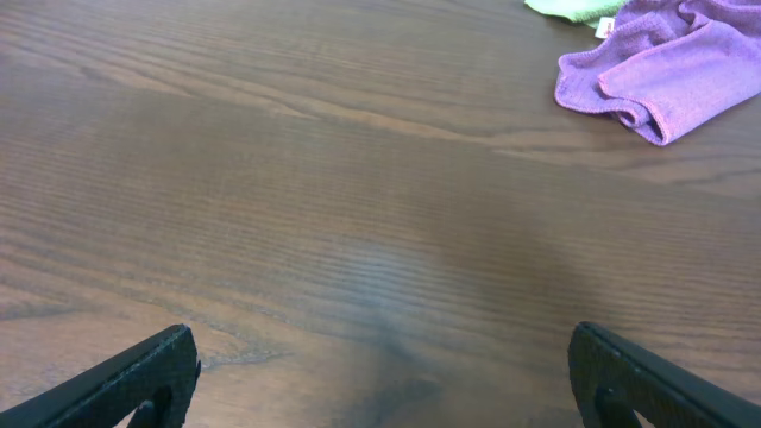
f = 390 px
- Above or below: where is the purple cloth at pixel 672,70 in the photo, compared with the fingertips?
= above
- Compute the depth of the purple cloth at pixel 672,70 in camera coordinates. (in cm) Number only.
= 35.5
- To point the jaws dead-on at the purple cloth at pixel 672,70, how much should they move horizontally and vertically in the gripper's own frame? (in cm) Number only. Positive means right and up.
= [+27.3, +4.4]
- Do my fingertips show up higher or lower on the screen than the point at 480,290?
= lower
